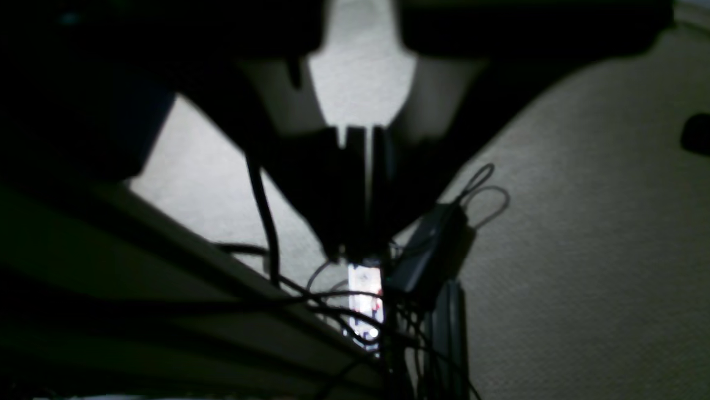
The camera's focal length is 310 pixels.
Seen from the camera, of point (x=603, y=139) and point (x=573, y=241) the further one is point (x=603, y=139).
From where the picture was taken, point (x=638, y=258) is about 51 centimeters away.
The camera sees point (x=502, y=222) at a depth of 59 centimeters.
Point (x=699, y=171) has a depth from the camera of 56 centimeters.
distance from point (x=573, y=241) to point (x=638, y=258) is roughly 9 centimeters
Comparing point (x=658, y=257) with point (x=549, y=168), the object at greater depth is point (x=549, y=168).
